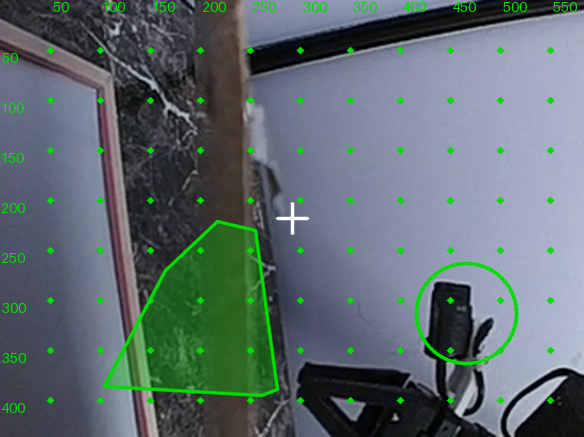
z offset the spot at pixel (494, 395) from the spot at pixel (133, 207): 326 mm
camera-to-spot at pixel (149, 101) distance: 519 mm
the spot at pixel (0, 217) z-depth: 306 mm
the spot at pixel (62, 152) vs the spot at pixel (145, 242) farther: The spot at pixel (145, 242)
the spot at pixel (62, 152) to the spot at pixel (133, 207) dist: 93 mm
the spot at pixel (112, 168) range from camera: 428 mm
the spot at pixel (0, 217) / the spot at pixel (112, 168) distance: 130 mm
